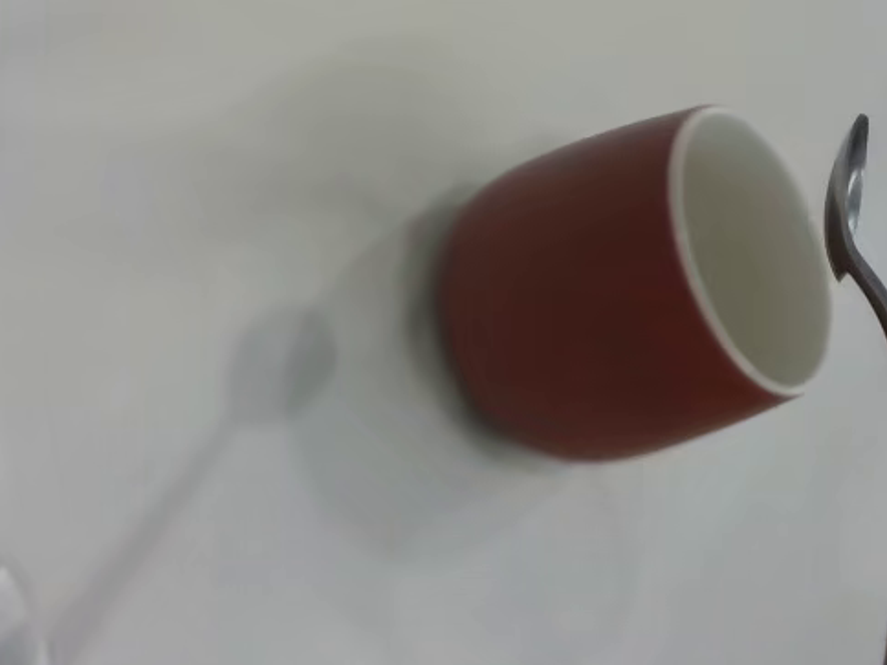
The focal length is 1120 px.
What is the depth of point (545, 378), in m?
0.295
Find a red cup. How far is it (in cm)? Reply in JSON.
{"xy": [636, 277], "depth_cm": 26.9}
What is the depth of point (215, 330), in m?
0.268
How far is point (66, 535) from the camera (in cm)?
23.0
